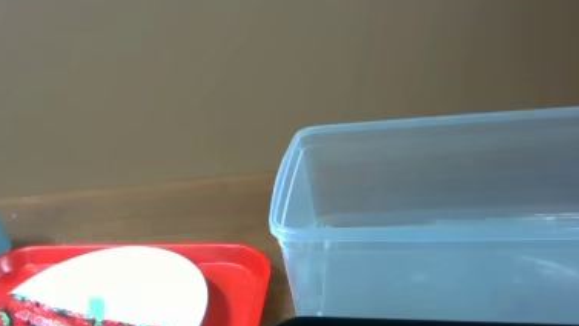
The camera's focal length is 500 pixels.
Q: does the camera sit more than 1000 millimetres from the spot at pixel column 226, row 94
Write 1 for yes and 0 for no.
A: 0
Q: How far back from the lens is the spot at pixel column 56, row 276 (millimeters)?
A: 420 millimetres or so.
Q: Depth ordering question: the spot at pixel column 544, row 77 in front of the spot at pixel column 549, row 168 relative to the camera? Write 1 for yes and 0 for no.
A: 0
Q: As seen in the photo, which lies farther from the camera: the spot at pixel column 243, row 77 or the spot at pixel column 545, row 246?
A: The spot at pixel column 243, row 77, by depth.
Q: Looking at this photo, what's the depth of the spot at pixel column 467, row 102 (millimeters)?
A: 599 millimetres or so.
Q: Find the distance between the spot at pixel column 544, row 77 and the spot at pixel column 549, row 168. Use millimeters.
A: ~195 millimetres
Q: Find the real distance, not the image one, between the spot at pixel column 467, row 102 and the spot at pixel column 226, row 94. Use millimeters.
A: About 279 millimetres.
